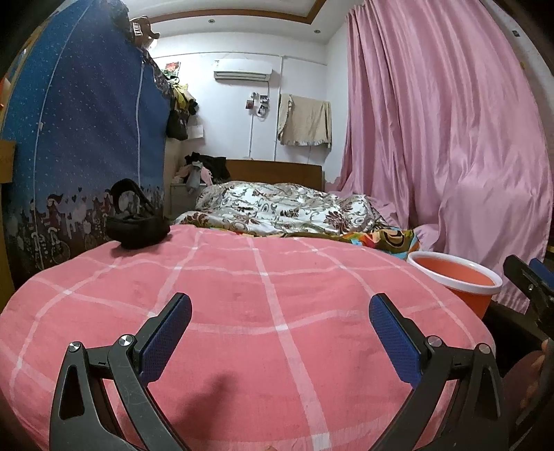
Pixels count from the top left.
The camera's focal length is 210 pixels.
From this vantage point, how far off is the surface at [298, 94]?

~259 cm

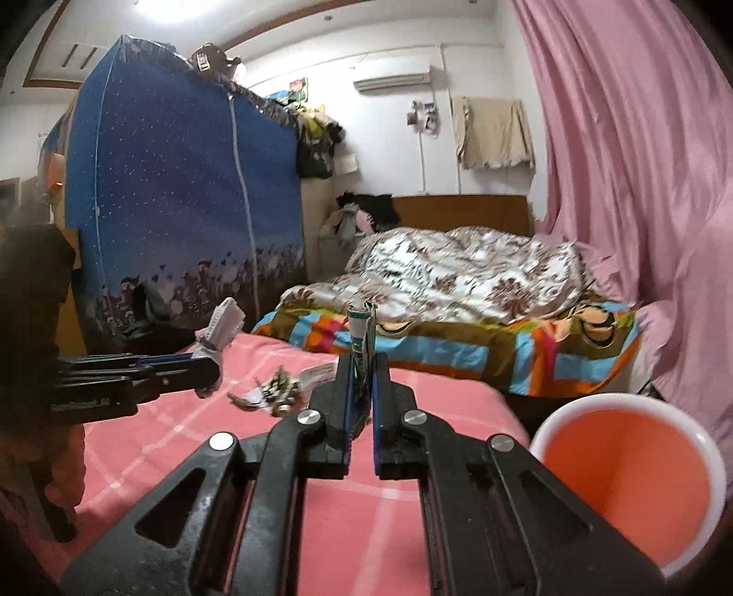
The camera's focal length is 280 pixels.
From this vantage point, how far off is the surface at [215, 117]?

~106 cm

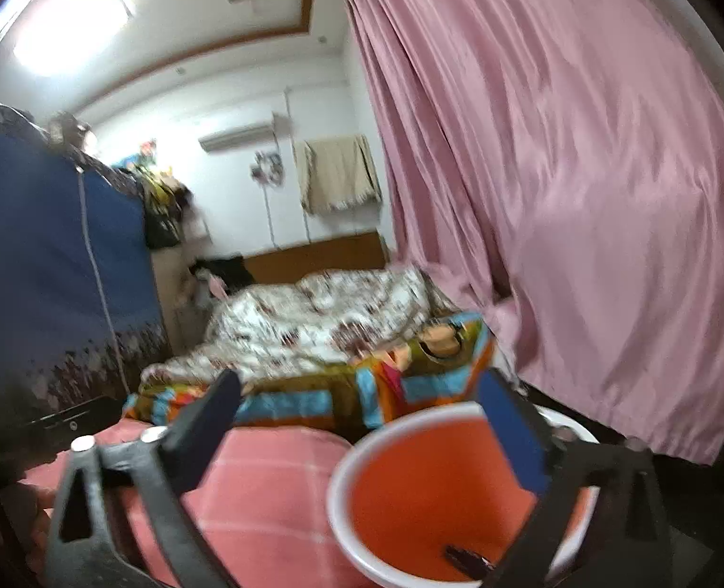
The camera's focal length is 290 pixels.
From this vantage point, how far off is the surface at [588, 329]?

~38 cm

